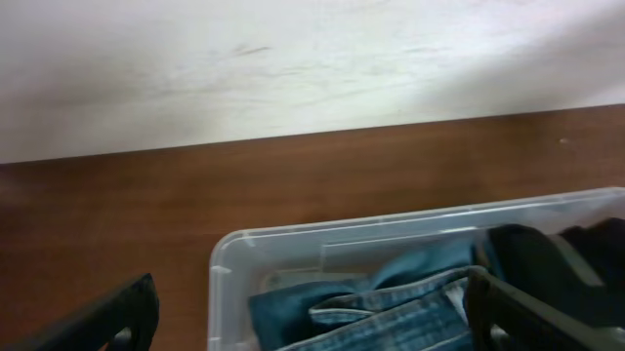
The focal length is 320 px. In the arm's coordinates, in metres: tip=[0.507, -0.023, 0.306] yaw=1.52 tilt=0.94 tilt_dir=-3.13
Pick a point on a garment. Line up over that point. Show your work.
Garment: at (285, 325)
Going straight down, the gripper lands at: (330, 322)
Error right in the image ≈ -0.041 m
Error up in the image ≈ -0.002 m
Image right, in the arm's axes = (cos(yaw), sin(yaw)) = (cos(1.52), sin(1.52)) = (0.051, 0.999)
Image up, in the arm's axes = (-sin(yaw), cos(yaw)) = (-0.999, 0.051)
Move = error right * image right + error up * image up = -0.041 * (0.051, 0.999) + (-0.002) * (-0.999, 0.051) = (0.000, -0.041) m
New position = tip + move = (0.507, -0.023) + (0.000, -0.041) = (0.507, -0.064) m
Length of the move = sqrt(0.000^2 + (-0.041)^2) = 0.041 m
Lined up before the move (within 0.02 m)? 0.041 >= 0.02, so no
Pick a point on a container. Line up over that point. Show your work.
Container: at (268, 258)
Going straight down, the gripper lands at: (330, 322)
Error right in the image ≈ -0.066 m
Error up in the image ≈ 0.062 m
Image right, in the arm's axes = (cos(yaw), sin(yaw)) = (cos(1.52), sin(1.52)) = (0.051, 0.999)
Image up, in the arm's axes = (-sin(yaw), cos(yaw)) = (-0.999, 0.051)
Move = error right * image right + error up * image up = -0.066 * (0.051, 0.999) + 0.062 * (-0.999, 0.051) = (-0.065, -0.063) m
New position = tip + move = (0.507, -0.023) + (-0.065, -0.063) = (0.442, -0.086) m
Length of the move = sqrt((-0.065)^2 + (-0.063)^2) = 0.091 m
Lined up before the move (within 0.02 m)? 0.091 >= 0.02, so no
